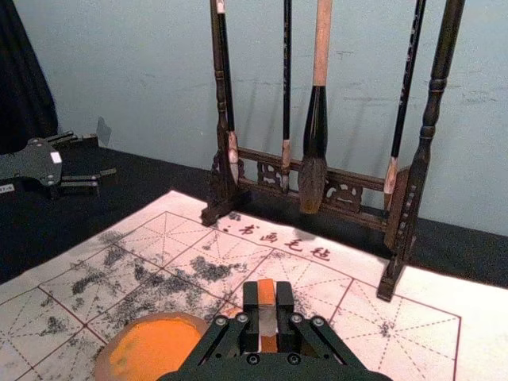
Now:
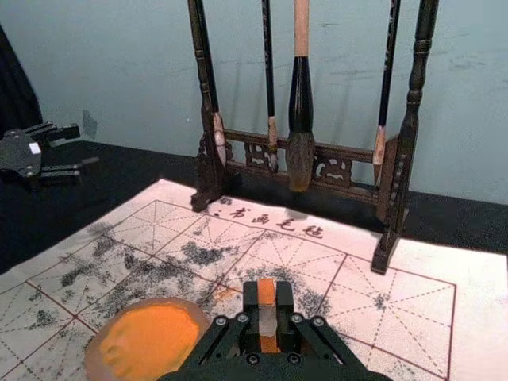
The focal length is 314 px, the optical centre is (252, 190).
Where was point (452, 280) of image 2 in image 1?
[458, 312]
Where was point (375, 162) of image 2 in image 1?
[385, 191]
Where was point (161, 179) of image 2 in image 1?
[172, 191]
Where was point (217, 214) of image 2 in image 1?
[226, 230]
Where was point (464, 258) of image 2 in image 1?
[470, 290]
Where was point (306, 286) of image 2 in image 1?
[312, 309]
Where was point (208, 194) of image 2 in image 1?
[218, 209]
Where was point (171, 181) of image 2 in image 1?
[181, 193]
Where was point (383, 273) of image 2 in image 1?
[389, 300]
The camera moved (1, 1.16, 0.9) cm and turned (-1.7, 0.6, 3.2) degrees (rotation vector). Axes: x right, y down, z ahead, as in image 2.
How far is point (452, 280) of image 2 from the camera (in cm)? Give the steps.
Same point in image 1: (458, 312)
Lens distortion: small
Corrected for the turn = (458, 312) rotated by (1.7, -0.6, -3.2) degrees = (457, 289)
Shift in y = 289 - 280 = 9 px, too small to triangulate
Depth ≈ 29.0 cm
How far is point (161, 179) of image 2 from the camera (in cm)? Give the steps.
Same point in image 1: (172, 191)
Lens distortion: small
Corrected for the turn = (172, 191) rotated by (1.7, -0.6, -3.2) degrees = (168, 186)
Shift in x = 168 - 161 = 7 px, too small to triangulate
Depth ≈ 54.7 cm
